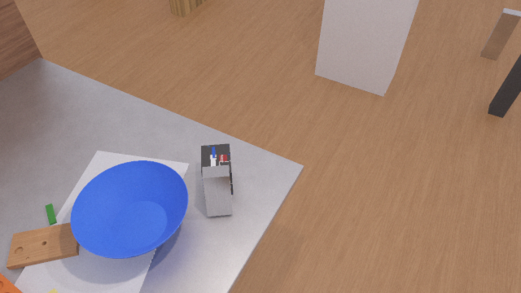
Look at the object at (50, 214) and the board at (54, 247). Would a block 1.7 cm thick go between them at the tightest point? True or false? False.
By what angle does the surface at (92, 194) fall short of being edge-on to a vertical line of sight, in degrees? 31°.
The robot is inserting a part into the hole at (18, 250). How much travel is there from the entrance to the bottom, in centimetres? 0.6 cm.
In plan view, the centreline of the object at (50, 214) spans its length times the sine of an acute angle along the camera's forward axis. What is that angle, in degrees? 60°.
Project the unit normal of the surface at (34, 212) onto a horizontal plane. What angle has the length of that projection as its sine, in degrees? 0°.
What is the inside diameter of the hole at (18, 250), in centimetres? 1.8 cm.
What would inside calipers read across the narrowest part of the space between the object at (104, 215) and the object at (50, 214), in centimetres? 10.0 cm.
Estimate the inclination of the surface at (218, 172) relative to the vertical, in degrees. 77°.
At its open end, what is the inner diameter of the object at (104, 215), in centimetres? 25.1 cm.
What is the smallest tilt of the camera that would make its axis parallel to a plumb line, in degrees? 42°.
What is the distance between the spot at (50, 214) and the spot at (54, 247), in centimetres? 9.9 cm.
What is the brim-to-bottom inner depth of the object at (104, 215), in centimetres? 8.4 cm.
